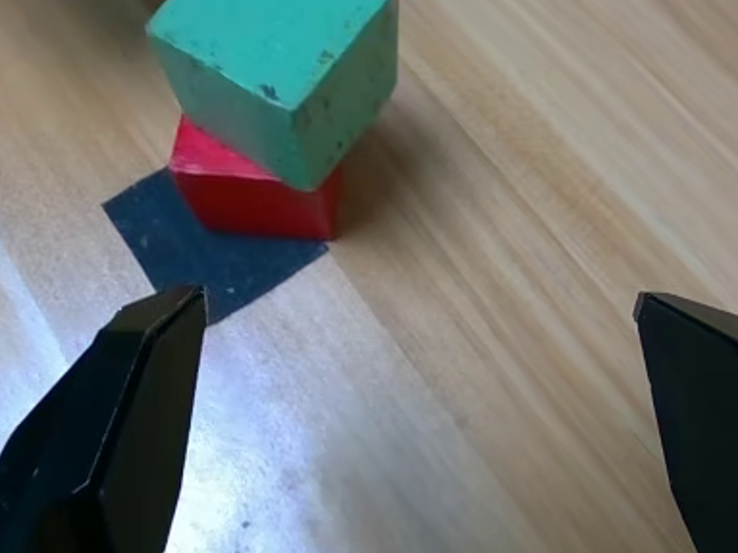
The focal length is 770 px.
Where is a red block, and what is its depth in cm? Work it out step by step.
Location: (228, 191)
Opposite edges: (170, 163), (335, 217)
Apparent size = sqrt((335 - 170)**2 + (217 - 163)**2) = 174 px
Real size ~ 4.6 cm
Depth = focal length * real size / apparent size = 770 * 4.6 / 174 = 20.4 cm
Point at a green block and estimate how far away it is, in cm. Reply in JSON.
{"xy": [276, 43], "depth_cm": 16.1}
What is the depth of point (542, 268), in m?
0.218
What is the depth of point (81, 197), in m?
0.234
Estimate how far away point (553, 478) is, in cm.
19.9
